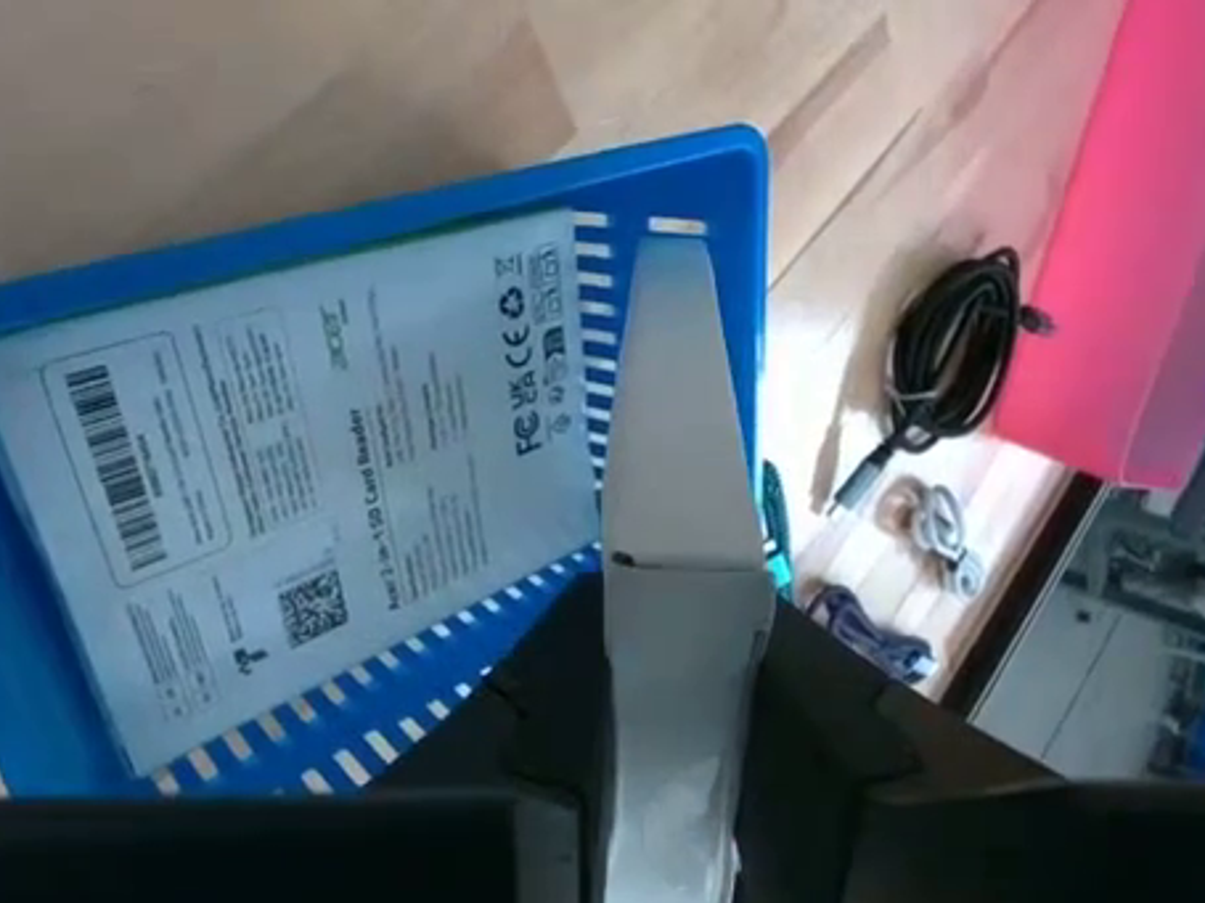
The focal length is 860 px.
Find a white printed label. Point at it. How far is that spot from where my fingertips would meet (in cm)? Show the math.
Where the fingertips would meet: at (679, 614), depth ≈ 10.9 cm
White printed label: at (289, 438), depth ≈ 15.7 cm
Ahead = object depth − fingertip depth = 15.7 − 10.9 = 4.8 cm
Right of the fingertips ≈ -6.6 cm
Down from the fingertips ≈ -2.4 cm
Total distance = √(ahead² + right² + down²) = √(4.8² + (-6.6)² + (-2.4)²) = 8.5 cm
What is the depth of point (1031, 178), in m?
0.40
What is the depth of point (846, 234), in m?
0.30
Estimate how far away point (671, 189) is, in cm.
17.4
